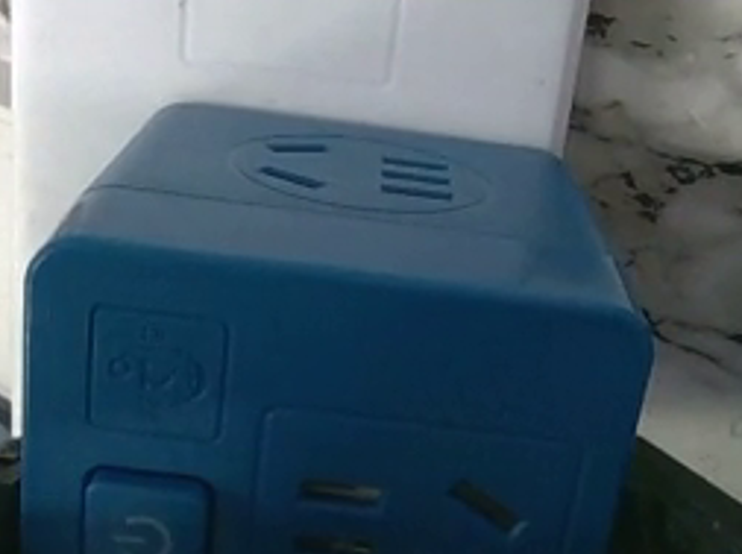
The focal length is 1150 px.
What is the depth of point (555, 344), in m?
0.11
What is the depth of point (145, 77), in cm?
15.5
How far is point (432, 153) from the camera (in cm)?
14.6
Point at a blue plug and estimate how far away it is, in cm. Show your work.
Pixel: (338, 359)
Opposite edges: (27, 409), (621, 481)
Apparent size = √((621 - 27)² + (481 - 409)²) = 598 px
True size ≈ 5.8 cm
Distance = focal length · true size / apparent size = 1150 · 5.8 / 598 = 11.2 cm
